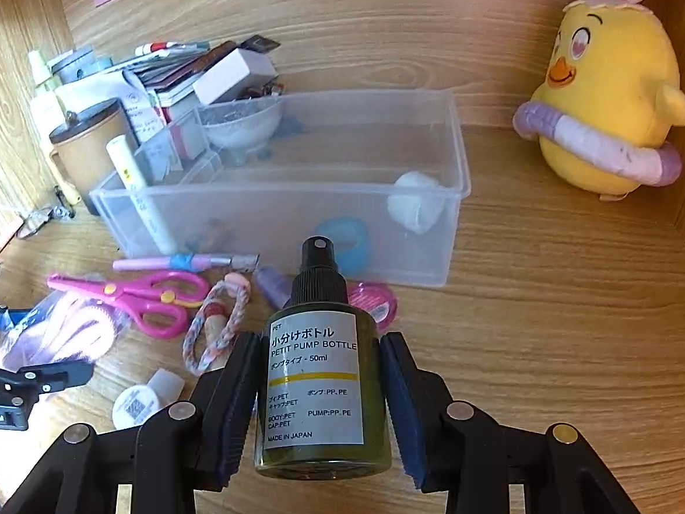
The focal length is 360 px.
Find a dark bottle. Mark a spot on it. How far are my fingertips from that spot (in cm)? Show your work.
Where the fingertips would meet: pixel (320, 353), depth ≈ 12.9 cm
Dark bottle: pixel (322, 426), depth ≈ 8.5 cm
Forward = object depth - fingertip depth = 8.5 - 12.9 = -4.4 cm
Right of the fingertips ≈ 0.0 cm
Down from the fingertips ≈ 0.8 cm
Total distance = √(forward² + right² + down²) = √((-4.4)² + 0.0² + 0.8²) = 4.5 cm
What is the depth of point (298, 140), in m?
0.34
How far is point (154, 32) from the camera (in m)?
0.39
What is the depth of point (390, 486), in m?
0.13
